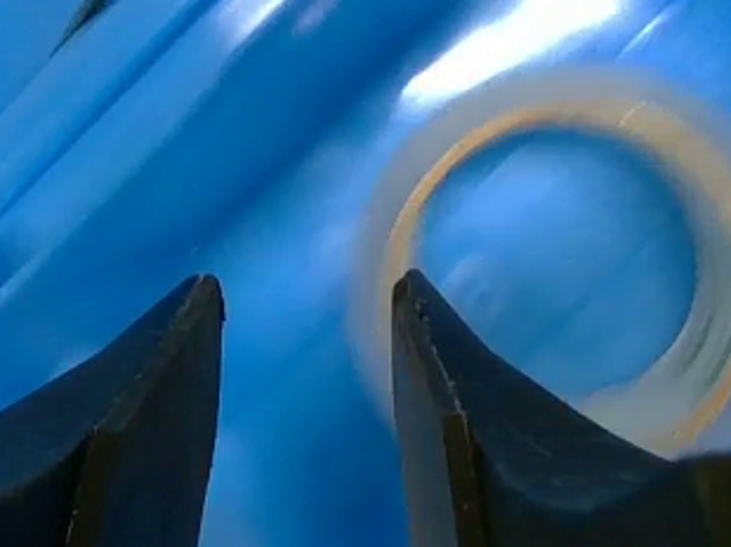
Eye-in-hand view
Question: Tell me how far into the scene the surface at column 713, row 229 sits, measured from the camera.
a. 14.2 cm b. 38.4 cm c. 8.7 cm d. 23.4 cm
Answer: d

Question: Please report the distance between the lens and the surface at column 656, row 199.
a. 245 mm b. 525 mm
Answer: a

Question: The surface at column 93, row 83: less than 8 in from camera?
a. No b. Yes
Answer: b

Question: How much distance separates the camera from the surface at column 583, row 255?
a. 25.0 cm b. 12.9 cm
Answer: a

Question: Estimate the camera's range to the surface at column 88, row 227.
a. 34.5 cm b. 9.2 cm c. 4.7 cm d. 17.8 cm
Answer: d

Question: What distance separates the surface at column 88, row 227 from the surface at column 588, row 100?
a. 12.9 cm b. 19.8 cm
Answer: a

